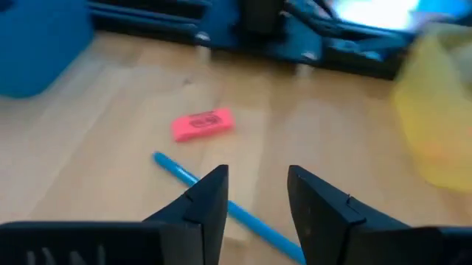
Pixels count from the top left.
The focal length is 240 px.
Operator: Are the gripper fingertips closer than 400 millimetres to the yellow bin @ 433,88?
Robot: Yes
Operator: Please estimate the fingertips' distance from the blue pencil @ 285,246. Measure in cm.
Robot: About 6.9 centimetres
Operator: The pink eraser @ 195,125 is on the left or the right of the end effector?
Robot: Left
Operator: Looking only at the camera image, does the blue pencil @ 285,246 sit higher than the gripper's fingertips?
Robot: No
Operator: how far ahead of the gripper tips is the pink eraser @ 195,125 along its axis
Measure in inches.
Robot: About 3.7 inches
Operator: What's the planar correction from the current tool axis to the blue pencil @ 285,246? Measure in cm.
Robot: Right: 2.0 centimetres, then down: 6.2 centimetres
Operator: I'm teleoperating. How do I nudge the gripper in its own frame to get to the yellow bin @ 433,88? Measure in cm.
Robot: Right: 13.8 centimetres, then up: 2.7 centimetres, then forward: 8.4 centimetres
